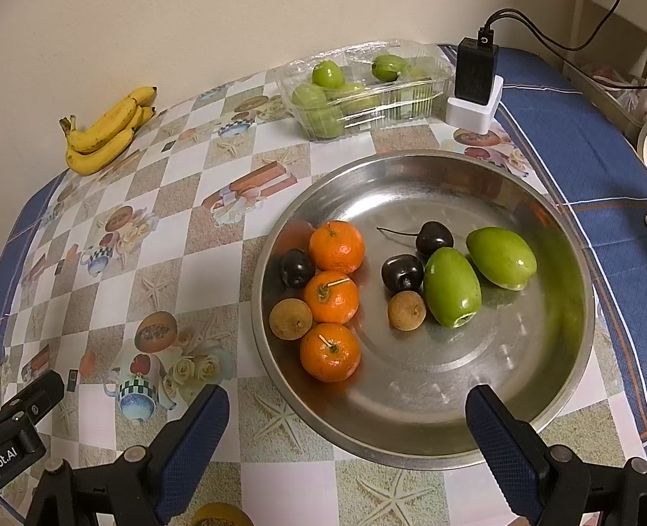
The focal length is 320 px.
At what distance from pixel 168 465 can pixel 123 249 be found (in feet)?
1.119

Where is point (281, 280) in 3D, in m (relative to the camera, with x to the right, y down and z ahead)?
(-0.030, 0.012, 0.227)

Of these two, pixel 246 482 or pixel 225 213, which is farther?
pixel 225 213

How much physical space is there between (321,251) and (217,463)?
0.170 metres

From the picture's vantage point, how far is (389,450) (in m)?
0.145

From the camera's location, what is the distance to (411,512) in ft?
0.460

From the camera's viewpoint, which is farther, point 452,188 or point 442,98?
point 442,98

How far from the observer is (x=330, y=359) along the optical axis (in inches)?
7.16

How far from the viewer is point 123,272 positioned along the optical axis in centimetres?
30.8

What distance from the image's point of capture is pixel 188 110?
1.552 ft

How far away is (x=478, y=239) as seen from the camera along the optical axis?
20.2 centimetres

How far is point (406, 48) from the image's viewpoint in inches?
13.93

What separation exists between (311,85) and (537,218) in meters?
0.287

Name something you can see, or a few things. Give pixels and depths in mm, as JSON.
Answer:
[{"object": "steel plate", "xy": [528, 391], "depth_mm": 160}]

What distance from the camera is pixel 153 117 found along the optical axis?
20.44 inches

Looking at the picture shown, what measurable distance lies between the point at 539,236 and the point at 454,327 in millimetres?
107

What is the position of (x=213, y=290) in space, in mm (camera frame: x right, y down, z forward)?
(-96, 22, 264)

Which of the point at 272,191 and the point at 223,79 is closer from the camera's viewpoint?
the point at 272,191
